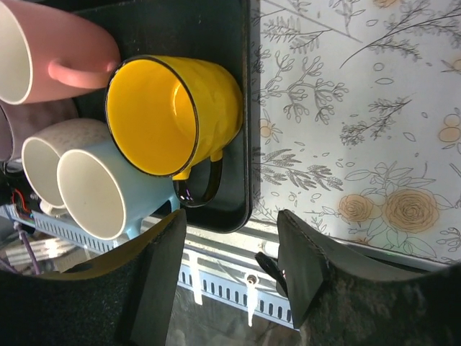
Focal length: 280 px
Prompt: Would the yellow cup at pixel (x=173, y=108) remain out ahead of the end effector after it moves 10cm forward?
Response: Yes

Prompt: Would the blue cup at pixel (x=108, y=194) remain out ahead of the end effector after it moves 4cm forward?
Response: Yes

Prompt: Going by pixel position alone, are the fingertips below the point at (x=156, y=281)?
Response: No.

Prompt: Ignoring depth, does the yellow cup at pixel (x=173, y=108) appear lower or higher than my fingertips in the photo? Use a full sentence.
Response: The yellow cup at pixel (x=173, y=108) is higher in the photo.

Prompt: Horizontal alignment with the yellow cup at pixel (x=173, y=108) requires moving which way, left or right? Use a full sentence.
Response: Aligning the TCP with the yellow cup at pixel (x=173, y=108) requires a shift to the left.

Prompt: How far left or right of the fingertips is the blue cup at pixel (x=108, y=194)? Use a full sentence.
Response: In the left-right direction, the blue cup at pixel (x=108, y=194) is displaced from the claw by 0.124m left.

